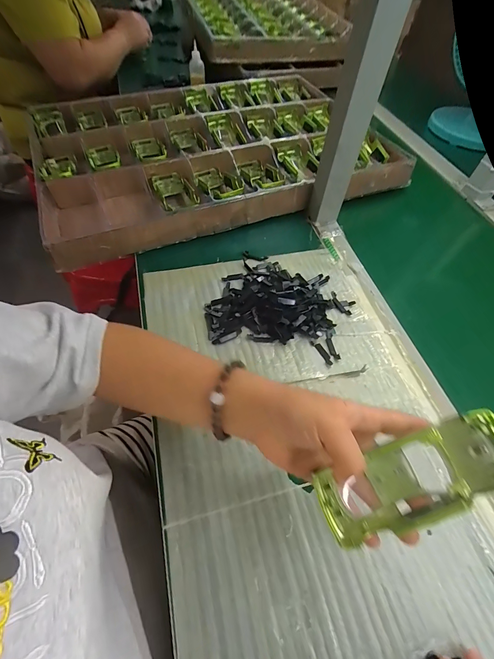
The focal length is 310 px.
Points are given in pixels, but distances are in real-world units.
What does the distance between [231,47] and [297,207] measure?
609 millimetres

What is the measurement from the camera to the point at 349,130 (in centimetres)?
40.7

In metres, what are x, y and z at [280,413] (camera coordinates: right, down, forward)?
(0.025, 0.062, 0.225)

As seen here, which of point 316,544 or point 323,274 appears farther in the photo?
point 323,274

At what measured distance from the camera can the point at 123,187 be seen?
1.738 ft

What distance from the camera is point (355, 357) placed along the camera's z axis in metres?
0.386

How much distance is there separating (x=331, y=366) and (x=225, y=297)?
0.550ft

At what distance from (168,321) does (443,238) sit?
2.180ft

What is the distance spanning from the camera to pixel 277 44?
2.597 feet

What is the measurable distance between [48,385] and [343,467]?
24.5cm

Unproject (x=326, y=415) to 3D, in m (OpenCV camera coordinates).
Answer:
(0.056, 0.060, 0.213)

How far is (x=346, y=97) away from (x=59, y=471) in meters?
0.489

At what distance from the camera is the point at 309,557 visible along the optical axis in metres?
0.272

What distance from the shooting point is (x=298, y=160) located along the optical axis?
23.88 inches

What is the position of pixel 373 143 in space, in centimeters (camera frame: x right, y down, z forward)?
(25.7, -37.9, 62.2)

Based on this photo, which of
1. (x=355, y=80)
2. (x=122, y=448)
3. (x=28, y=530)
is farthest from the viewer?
(x=122, y=448)

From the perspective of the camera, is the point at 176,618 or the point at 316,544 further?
the point at 316,544

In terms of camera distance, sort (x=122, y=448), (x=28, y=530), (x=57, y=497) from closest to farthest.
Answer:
(x=28, y=530) → (x=57, y=497) → (x=122, y=448)

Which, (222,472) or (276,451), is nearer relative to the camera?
(276,451)

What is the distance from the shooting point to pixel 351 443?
20.7cm

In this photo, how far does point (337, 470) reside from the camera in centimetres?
20.6

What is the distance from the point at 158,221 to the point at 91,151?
0.907 feet

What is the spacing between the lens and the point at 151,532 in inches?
14.44
